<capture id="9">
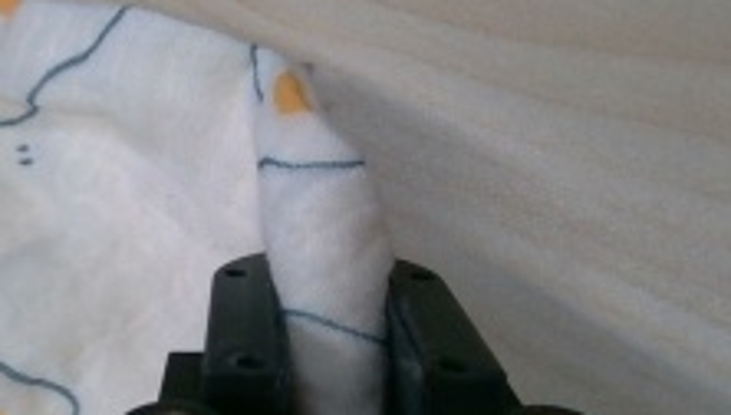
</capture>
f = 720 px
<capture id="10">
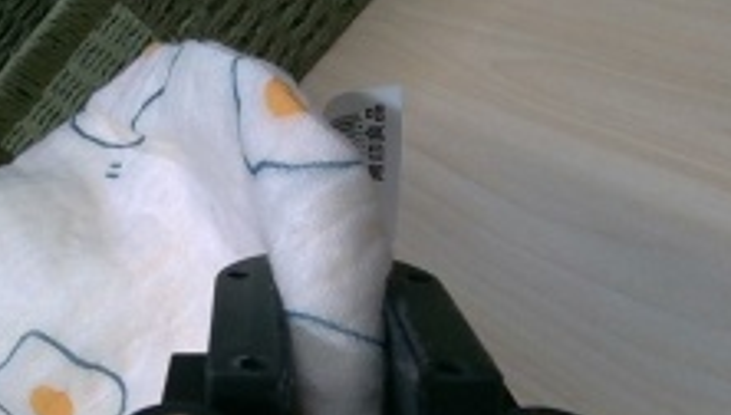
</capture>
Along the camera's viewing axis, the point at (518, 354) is 26.2 cm out.
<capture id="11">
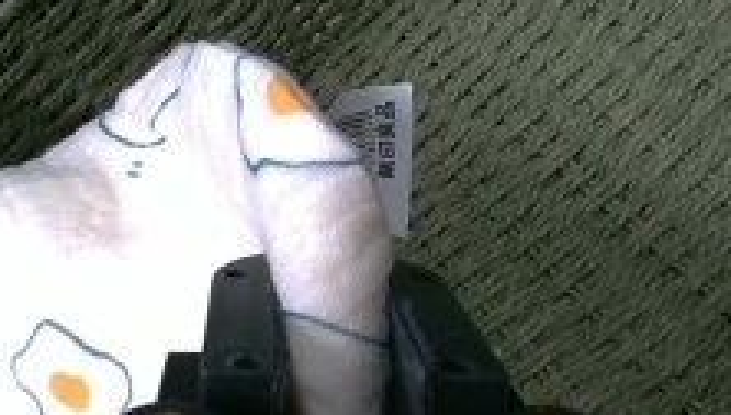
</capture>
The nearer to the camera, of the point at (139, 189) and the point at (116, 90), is the point at (139, 189).
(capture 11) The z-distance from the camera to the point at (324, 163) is 10.1 cm.
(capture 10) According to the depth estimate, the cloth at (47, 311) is 13.3 cm from the camera.
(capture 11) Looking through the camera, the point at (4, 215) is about 14.8 cm away.
